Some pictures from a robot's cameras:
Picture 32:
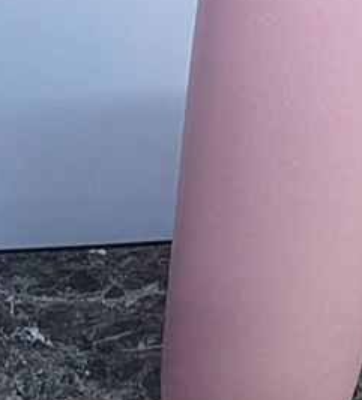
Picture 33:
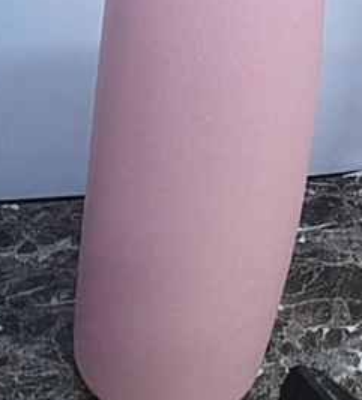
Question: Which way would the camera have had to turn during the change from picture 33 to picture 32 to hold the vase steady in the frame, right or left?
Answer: right

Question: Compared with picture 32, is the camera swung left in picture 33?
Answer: no

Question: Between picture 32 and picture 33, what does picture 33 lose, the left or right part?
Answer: left

